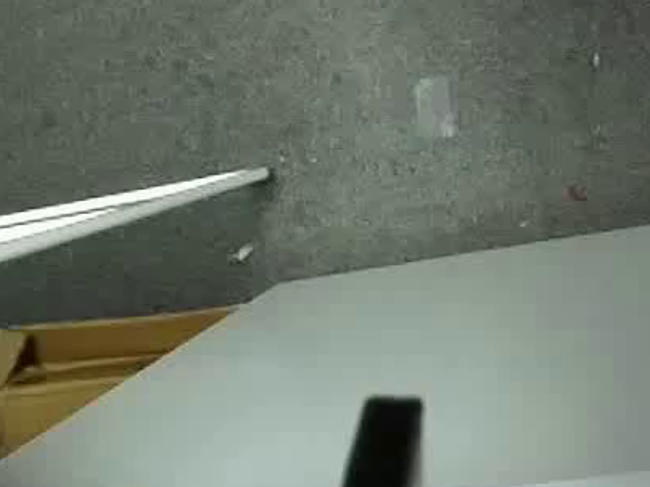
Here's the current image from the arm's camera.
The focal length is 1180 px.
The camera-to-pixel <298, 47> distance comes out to 47 inches.
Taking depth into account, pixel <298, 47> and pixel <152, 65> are 6 inches apart.
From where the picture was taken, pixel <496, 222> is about 45 inches away.
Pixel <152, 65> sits 49 inches from the camera.
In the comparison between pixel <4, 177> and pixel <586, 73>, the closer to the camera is pixel <586, 73>.
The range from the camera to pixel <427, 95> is 45 inches.
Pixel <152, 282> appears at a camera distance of 50 inches.
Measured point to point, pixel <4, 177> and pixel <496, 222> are 21 inches apart.
